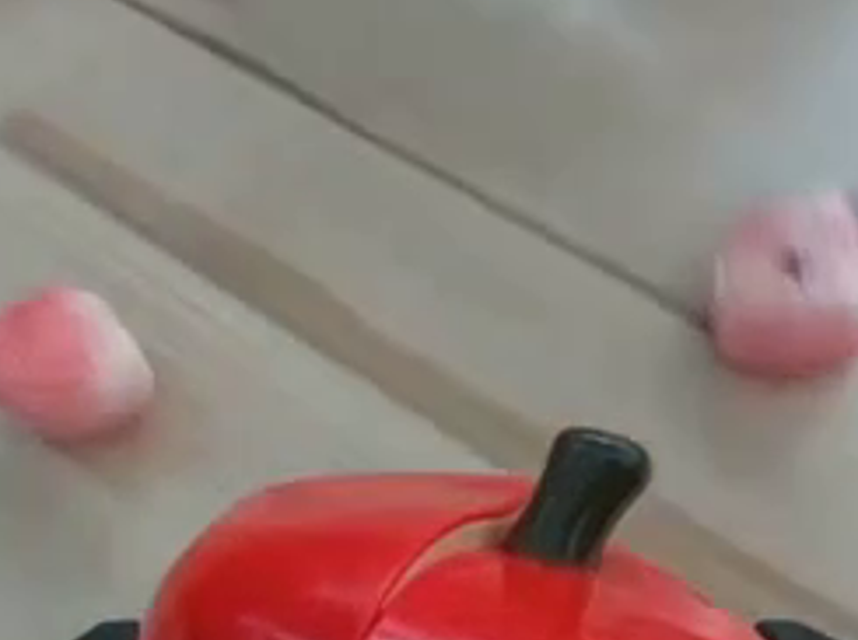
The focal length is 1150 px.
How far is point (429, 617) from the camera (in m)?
0.079
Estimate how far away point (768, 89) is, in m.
0.227
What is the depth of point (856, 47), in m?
0.229
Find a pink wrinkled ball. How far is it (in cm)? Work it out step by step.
Position in the image: (793, 278)
Edges: (772, 205), (807, 377)
Apparent span = sqrt((807 - 772)**2 + (377 - 205)**2) = 176 px
Physical span ~ 3.0 cm
Distance = focal length * physical span / apparent span = 1150 * 3.0 / 176 = 19.6 cm
